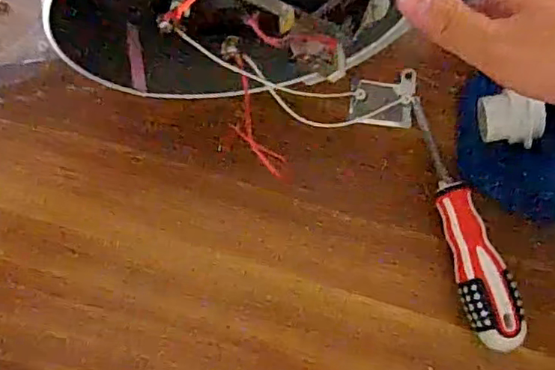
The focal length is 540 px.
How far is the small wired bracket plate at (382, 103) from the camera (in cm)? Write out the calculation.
Opposite edges: (349, 98), (416, 98)
Real size ≈ 5.0 cm
Size in the image = 416 - 349 = 67 px
Distance = focal length * real size / size in the image = 540 * 5.0 / 67 = 40.3 cm
